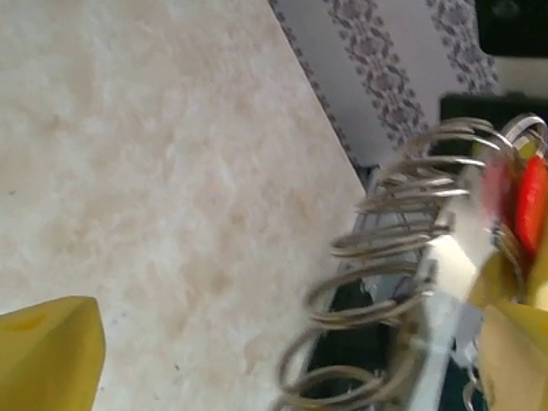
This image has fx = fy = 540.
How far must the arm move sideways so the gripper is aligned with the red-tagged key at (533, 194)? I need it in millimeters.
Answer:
Close to 69 millimeters to the right.
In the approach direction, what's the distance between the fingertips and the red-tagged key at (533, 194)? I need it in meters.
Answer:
About 0.061 meters along the axis.
